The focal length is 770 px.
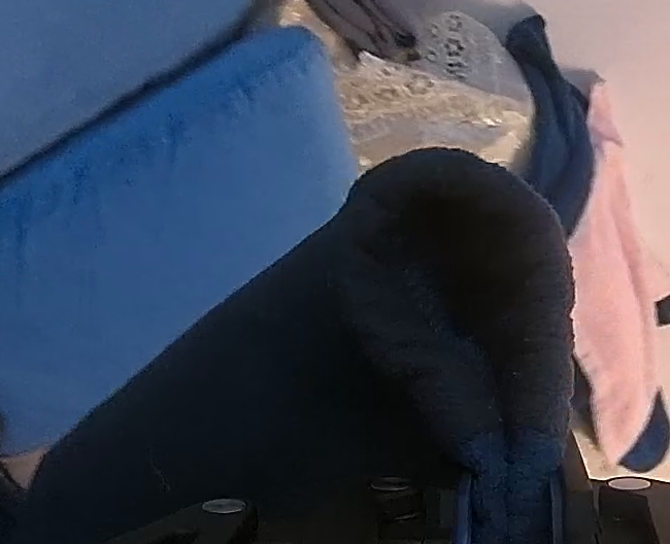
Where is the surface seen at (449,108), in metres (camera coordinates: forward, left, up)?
(0.537, -0.080, 0.117)

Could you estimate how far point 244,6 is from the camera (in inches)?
17.60

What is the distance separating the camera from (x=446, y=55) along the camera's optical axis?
1.791ft

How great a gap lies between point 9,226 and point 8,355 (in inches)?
3.31

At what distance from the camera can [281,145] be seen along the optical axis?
1.474 feet

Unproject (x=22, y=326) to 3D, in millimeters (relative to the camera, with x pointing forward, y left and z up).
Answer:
(453, 198, -33)

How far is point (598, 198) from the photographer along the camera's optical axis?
59.1 centimetres

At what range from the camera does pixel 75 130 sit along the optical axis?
0.439 meters

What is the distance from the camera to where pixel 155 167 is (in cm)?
43.3

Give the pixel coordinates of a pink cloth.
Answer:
(616, 257)

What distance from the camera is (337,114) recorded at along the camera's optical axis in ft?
1.533

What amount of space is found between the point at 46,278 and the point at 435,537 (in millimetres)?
401

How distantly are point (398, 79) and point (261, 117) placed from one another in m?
0.126

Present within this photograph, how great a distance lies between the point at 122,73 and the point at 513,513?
0.383 meters

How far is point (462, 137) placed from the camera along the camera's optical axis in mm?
548

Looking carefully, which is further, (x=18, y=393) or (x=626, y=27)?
(x=626, y=27)
